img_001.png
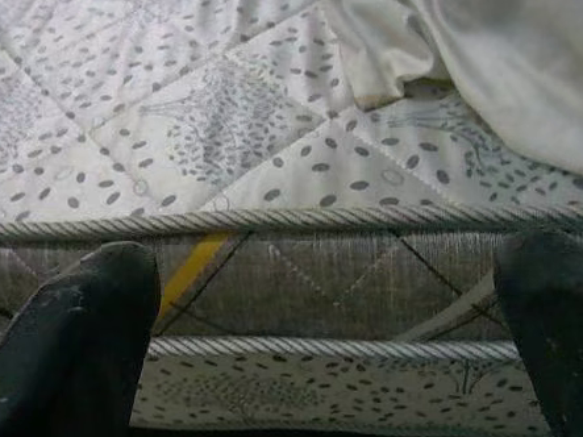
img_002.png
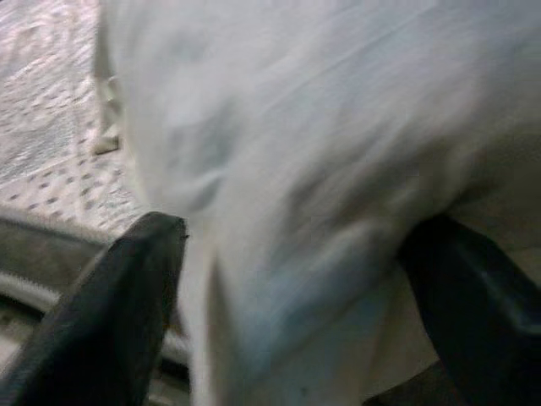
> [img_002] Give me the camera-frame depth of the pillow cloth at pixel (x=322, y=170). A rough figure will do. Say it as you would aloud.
Seven centimetres.
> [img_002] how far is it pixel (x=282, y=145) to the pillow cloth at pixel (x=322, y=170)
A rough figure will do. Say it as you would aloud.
One centimetre.
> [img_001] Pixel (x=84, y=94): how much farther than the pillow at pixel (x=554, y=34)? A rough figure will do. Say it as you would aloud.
Ten centimetres.
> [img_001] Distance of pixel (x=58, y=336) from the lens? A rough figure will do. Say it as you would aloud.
Six centimetres.
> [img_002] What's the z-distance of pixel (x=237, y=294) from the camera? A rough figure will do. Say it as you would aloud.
Nine centimetres.
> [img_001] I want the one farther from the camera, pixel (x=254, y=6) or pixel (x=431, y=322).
Pixel (x=254, y=6).
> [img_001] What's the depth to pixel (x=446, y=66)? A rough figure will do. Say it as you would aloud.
Twenty-eight centimetres.
